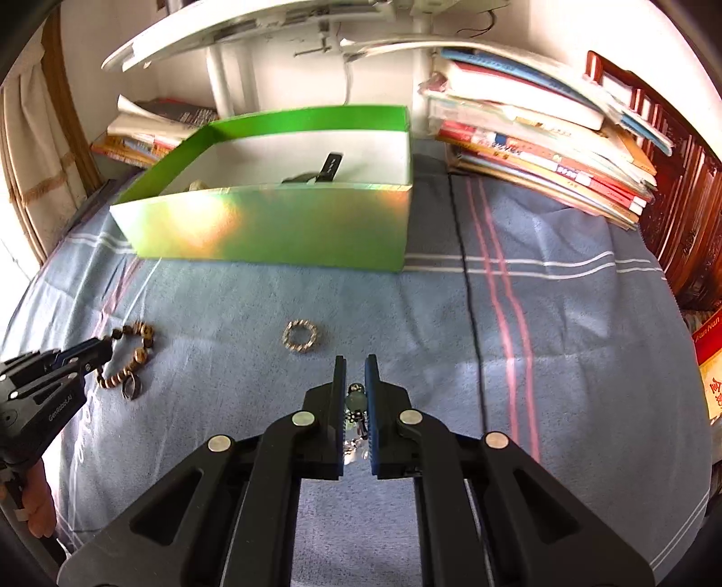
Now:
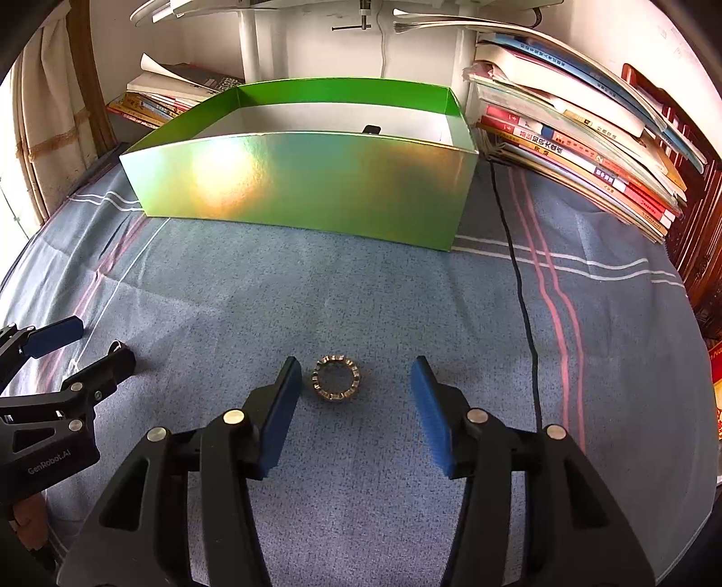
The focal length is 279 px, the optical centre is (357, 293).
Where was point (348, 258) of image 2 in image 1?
[313, 288]
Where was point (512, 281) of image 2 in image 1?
[462, 293]
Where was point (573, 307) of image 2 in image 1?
[525, 311]
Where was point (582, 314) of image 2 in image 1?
[534, 316]
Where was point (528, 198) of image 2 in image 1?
[485, 207]
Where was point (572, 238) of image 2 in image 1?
[530, 241]
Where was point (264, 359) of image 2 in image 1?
[248, 379]
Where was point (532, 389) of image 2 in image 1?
[477, 390]
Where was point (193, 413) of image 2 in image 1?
[197, 426]
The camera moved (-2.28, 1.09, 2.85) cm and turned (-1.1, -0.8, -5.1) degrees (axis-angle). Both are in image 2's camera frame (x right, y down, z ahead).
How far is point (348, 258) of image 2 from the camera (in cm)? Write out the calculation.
Match in image 1: (313, 288)
Lens distortion: small
Without the rotation = (313, 288) rotated by (1.1, 0.8, 5.1) degrees = (318, 279)
Parallax in x = 318 − 348 = -30 px
Pixels from centre = 318 − 357 = -39 px
Depth = (focal length × move right − pixels from centre × move ahead) / parallax = (279 × (-2.28) − (-39) × 2.85) / (-30) = (-636.12 − (-111.15)) / (-30) = -524.97 / (-30) = 17.5 cm
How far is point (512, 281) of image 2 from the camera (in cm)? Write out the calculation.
Match in image 1: (462, 293)
Lens distortion: too large to triangulate
Estimated depth ≈ 16.0 cm
